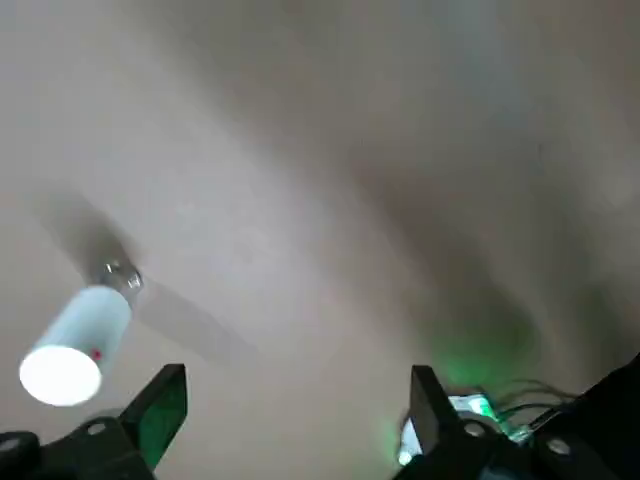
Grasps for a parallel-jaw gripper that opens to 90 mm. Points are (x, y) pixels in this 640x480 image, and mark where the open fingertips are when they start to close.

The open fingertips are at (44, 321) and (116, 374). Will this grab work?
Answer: Yes

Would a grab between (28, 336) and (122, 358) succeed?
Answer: Yes

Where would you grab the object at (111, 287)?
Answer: [[24, 337], [118, 371]]

